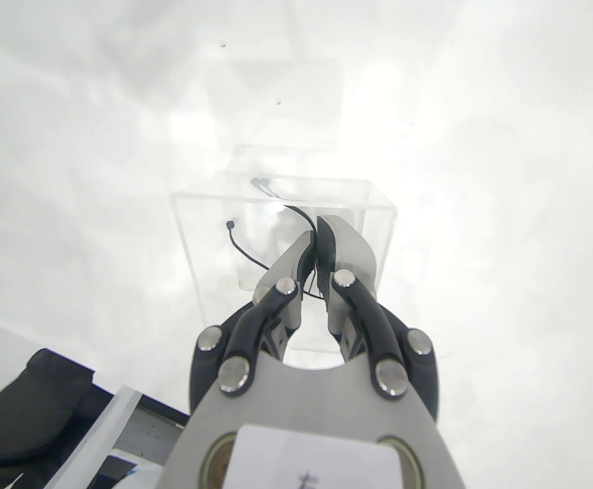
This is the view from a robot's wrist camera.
Prompt: Please tell me the depth of pixel 421,141 as seen from the camera.
Response: 4.2 inches.

Prompt: In this photo, does pixel 509,308 lie less than 2.5 inches from the point the shot was taken from?
Response: No.

Prompt: What distance is pixel 453,274 from the camera at?
Response: 5.6 inches.

Prompt: Farther one, pixel 510,88 or pixel 322,308?
Response: Pixel 322,308.

Prompt: Which of pixel 316,190 and pixel 197,251 is at the front, depth-wise?
Response: Pixel 316,190.

Prompt: Work out how far pixel 316,190 is from pixel 453,274.
Response: 4.4 inches.

Prompt: Give an estimate of the distance between pixel 197,251 and pixel 322,308.
Response: 4.0 inches.

